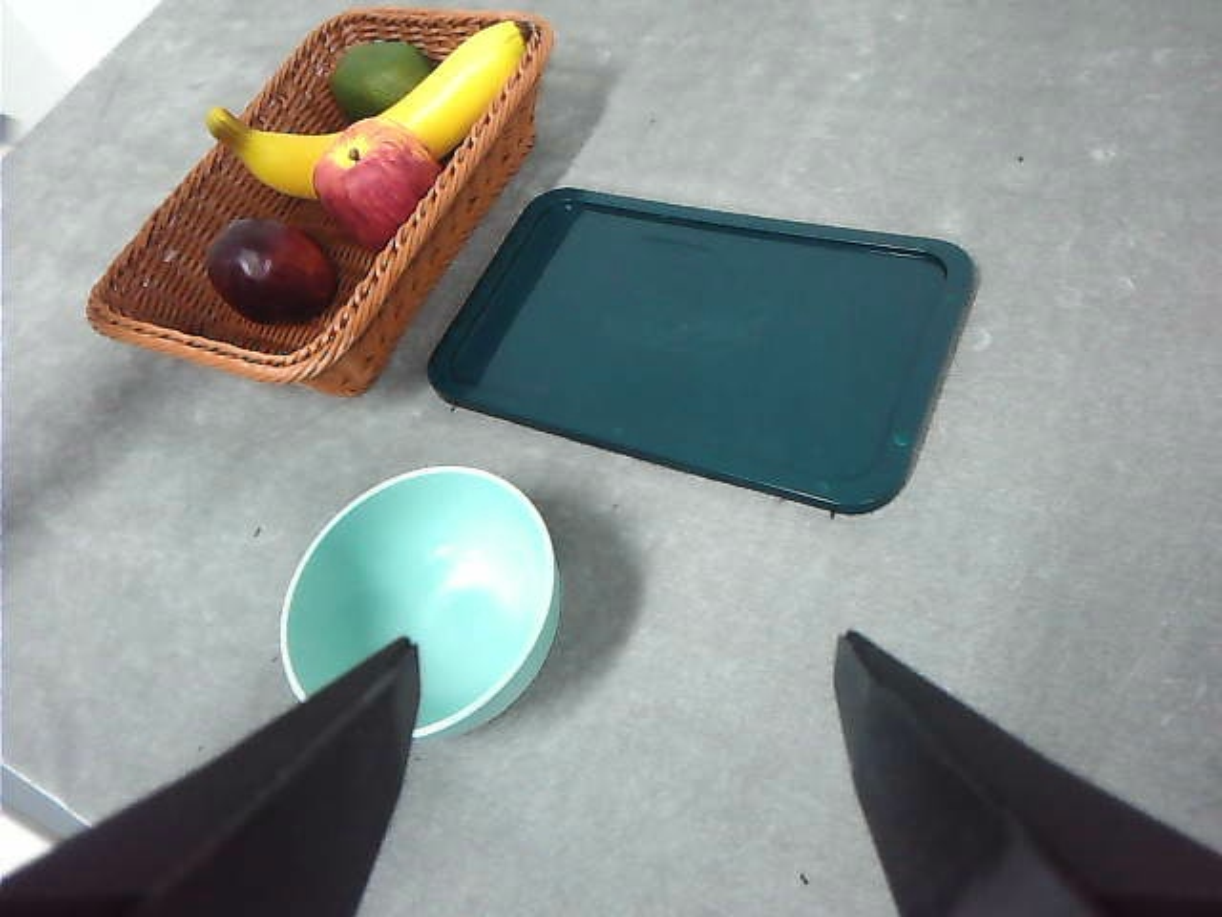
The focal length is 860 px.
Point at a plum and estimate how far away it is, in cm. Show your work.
Location: (270, 266)
Edge pixels: (234, 308), (307, 235)
Span in pixels = √((307 − 234)² + (308 − 235)²) = 103 px
Physical span ≈ 5.9 cm
Distance = focal length × physical span / span in pixels = 860 × 5.9 / 103 = 49.3 cm
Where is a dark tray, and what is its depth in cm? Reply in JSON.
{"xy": [705, 346], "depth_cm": 45.4}
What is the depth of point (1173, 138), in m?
0.454
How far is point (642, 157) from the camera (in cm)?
54.7
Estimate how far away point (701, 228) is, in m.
0.500
